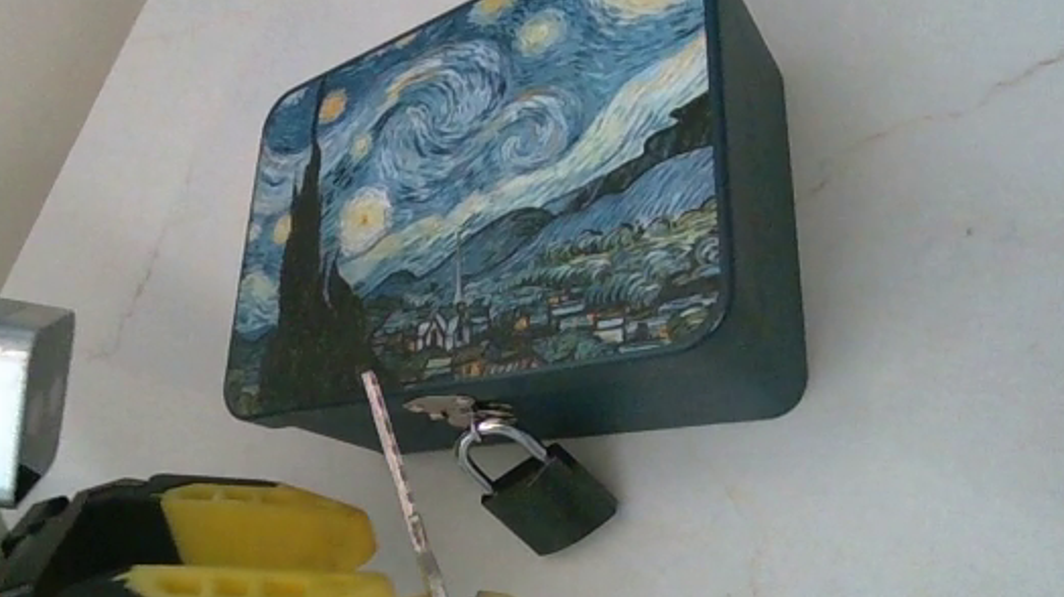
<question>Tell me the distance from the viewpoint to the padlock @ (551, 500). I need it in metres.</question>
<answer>Roughly 0.240 metres from the viewpoint.</answer>
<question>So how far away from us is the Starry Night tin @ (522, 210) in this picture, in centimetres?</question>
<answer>Close to 21.2 centimetres.</answer>
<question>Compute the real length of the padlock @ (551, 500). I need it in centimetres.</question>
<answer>About 5.0 centimetres.</answer>
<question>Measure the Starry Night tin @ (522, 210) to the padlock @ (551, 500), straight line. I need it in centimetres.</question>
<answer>Roughly 8.7 centimetres.</answer>
